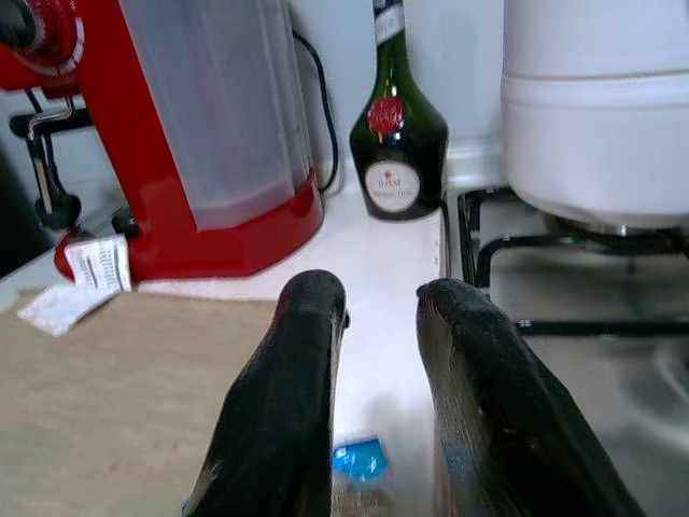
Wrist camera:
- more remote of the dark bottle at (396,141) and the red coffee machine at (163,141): the dark bottle
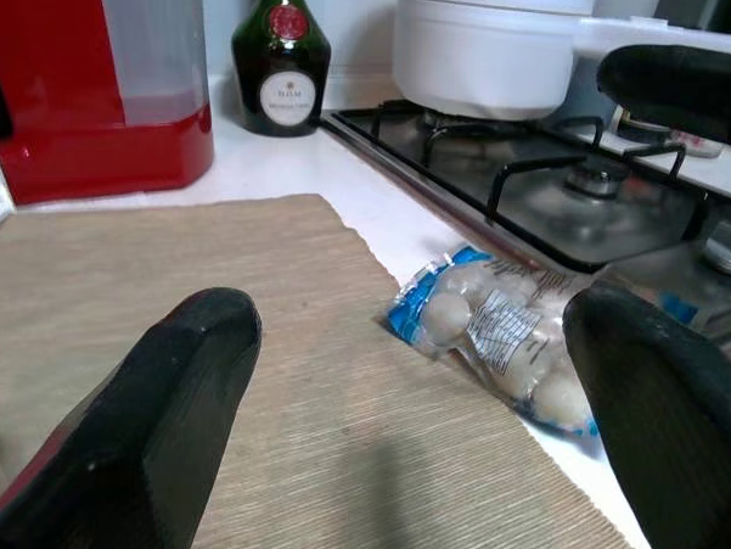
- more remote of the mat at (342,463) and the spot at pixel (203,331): the mat at (342,463)
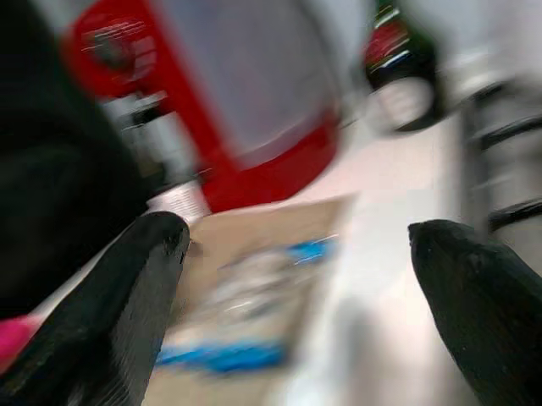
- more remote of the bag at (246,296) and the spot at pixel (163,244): the bag at (246,296)
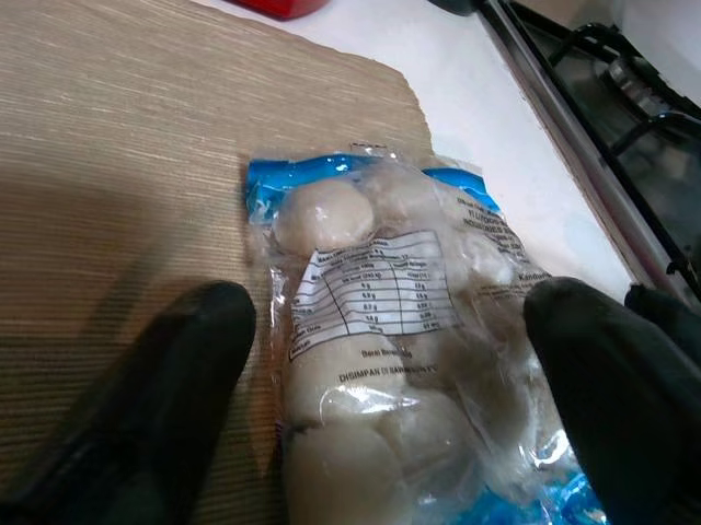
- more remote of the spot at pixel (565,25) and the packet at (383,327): the spot at pixel (565,25)
